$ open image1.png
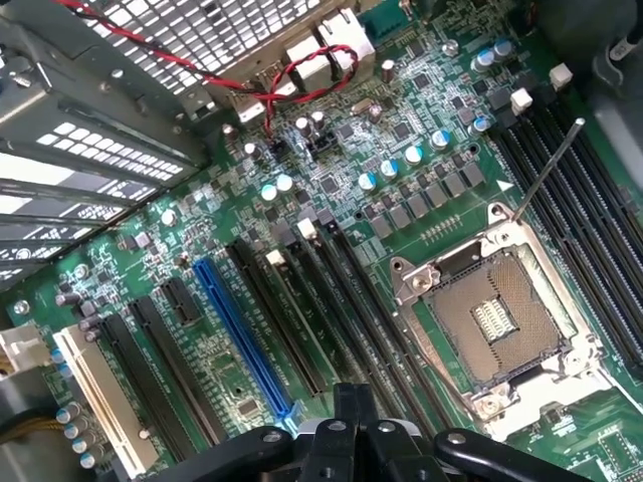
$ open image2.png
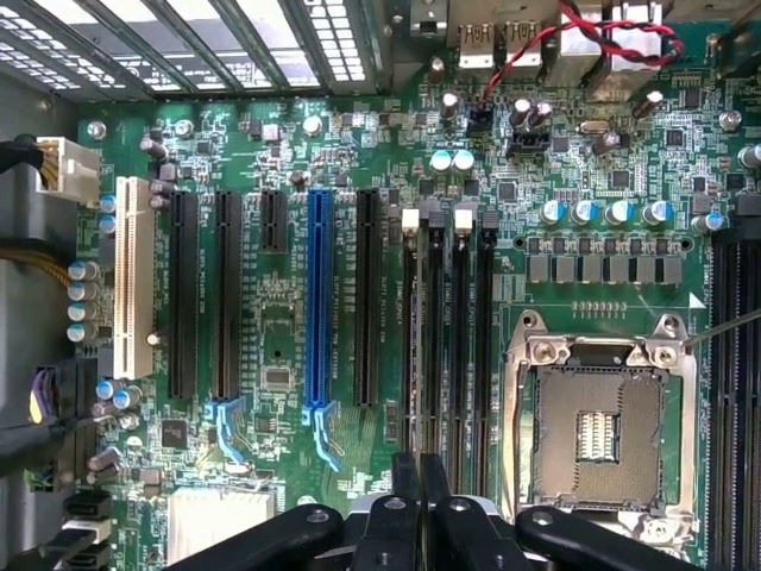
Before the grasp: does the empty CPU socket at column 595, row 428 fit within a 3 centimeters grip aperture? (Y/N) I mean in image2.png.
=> N
